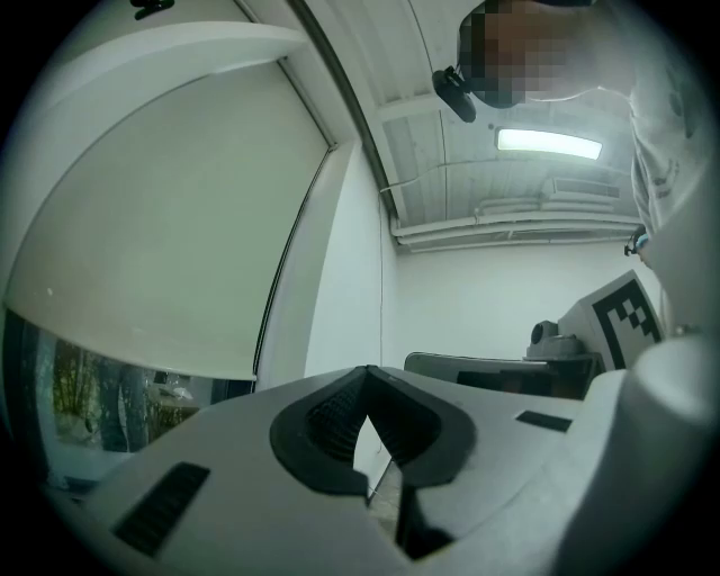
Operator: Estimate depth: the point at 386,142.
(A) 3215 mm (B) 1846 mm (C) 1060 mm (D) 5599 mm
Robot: (C)
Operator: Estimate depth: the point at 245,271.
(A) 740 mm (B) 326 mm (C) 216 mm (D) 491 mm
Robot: (D)
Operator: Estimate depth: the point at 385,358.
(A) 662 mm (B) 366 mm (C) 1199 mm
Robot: (C)
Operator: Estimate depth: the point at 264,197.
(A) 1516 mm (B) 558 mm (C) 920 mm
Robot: (B)
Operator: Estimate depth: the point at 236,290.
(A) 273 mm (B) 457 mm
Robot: (B)
